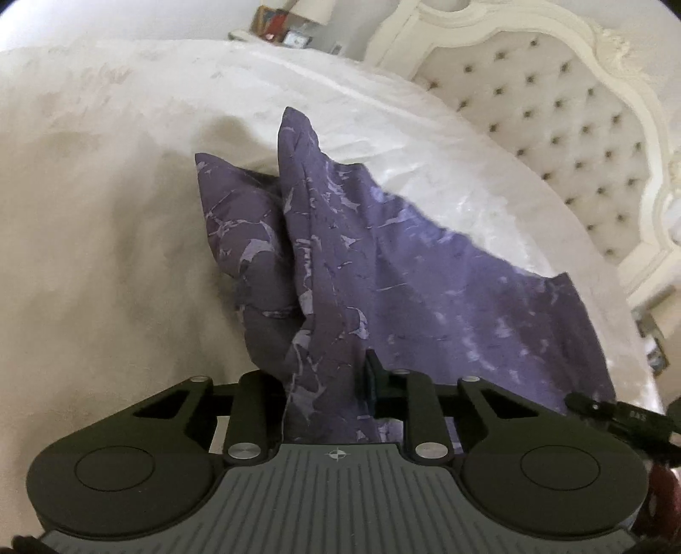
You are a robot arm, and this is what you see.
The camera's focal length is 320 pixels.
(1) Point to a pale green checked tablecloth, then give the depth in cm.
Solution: Not found.
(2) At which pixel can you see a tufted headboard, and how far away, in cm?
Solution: [553, 119], 90.8 cm
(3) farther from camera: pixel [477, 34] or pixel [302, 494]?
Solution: pixel [477, 34]
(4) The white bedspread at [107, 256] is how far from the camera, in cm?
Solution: 15.3
